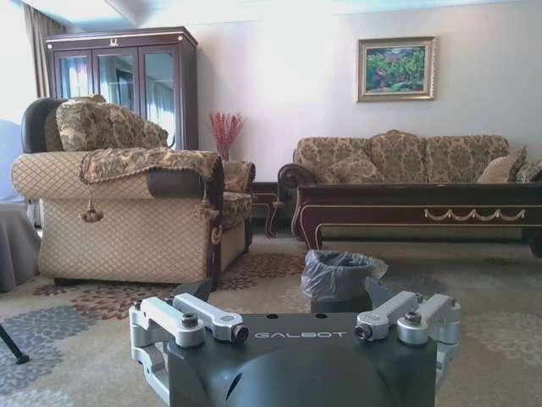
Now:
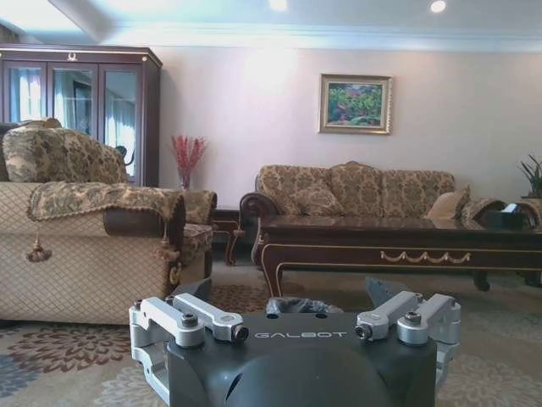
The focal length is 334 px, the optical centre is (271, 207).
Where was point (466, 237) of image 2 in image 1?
[520, 194]
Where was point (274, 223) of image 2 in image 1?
[312, 184]
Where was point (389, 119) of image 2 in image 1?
[433, 83]
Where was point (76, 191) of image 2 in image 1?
[122, 155]
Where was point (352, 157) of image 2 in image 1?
[393, 125]
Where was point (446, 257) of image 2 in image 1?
[498, 214]
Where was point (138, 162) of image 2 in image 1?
[178, 141]
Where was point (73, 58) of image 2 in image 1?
[114, 43]
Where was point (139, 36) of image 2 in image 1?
[175, 16]
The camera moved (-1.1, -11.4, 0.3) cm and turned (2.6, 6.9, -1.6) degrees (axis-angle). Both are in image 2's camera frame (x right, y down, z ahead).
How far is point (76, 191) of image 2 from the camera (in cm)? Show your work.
Match in image 1: (122, 155)
Lens distortion: small
Without the rotation = (122, 155) rotated by (-2.6, -6.9, 1.6) degrees = (73, 163)
Parallax in y = 163 - 191 = -28 px
Pixels from centre = 163 - 207 = -44 px
Depth = (focal length * move down - pixels from centre * move ahead) / parallax = (334 * (-11.4) - (-44) * 0.3) / (-28) = (-3807.6 - (-13.2)) / (-28) = -3794.4 / (-28) = 135.5 cm
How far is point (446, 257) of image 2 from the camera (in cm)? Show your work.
Match in image 1: (498, 214)
Lens distortion: small
Without the rotation = (498, 214) rotated by (-2.6, -6.9, 1.6) degrees = (443, 234)
Parallax in y = 234 - 257 = -23 px
Pixels from centre = 234 - 207 = 27 px
Depth = (focal length * move down - pixels from centre * move ahead) / parallax = (334 * (-11.4) - 27 * 0.3) / (-23) = (-3807.6 - 8.1) / (-23) = -3815.7 / (-23) = 165.9 cm
